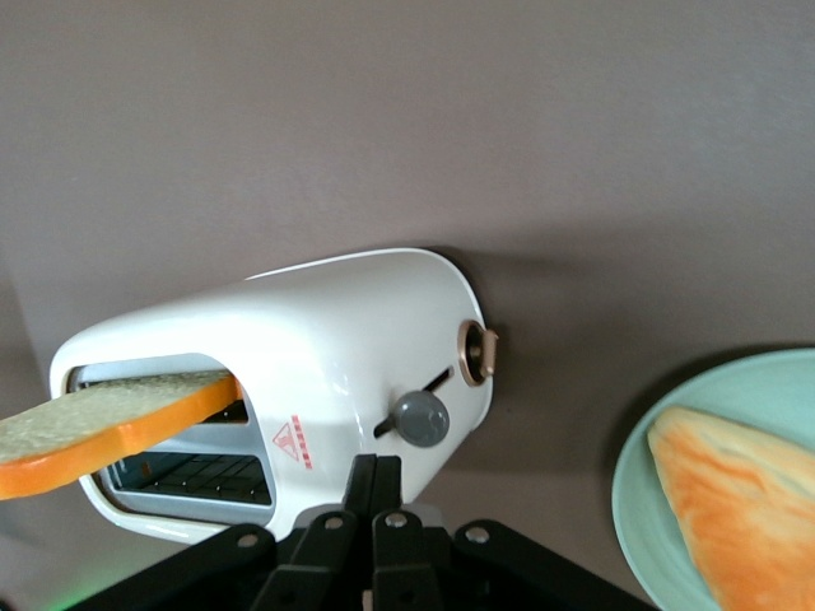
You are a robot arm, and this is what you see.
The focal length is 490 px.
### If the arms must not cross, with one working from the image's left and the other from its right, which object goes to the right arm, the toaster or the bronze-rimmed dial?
the bronze-rimmed dial

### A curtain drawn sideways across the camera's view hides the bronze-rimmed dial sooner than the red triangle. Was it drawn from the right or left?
right

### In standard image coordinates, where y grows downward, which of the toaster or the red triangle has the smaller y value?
the toaster

